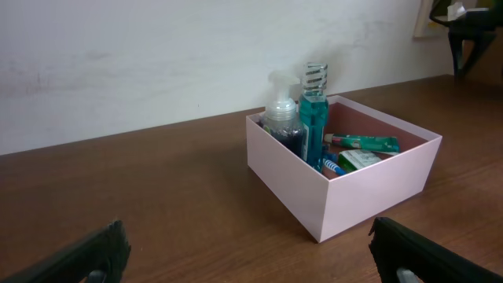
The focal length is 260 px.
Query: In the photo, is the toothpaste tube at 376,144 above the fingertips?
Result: Yes.
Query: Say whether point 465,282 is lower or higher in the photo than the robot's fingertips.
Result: Point 465,282 is lower in the photo.
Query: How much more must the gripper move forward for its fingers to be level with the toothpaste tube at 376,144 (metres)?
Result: About 0.294 m along the axis.
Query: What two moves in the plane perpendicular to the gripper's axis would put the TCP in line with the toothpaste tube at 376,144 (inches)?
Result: Go 7.8 in to the right and 4.3 in down.
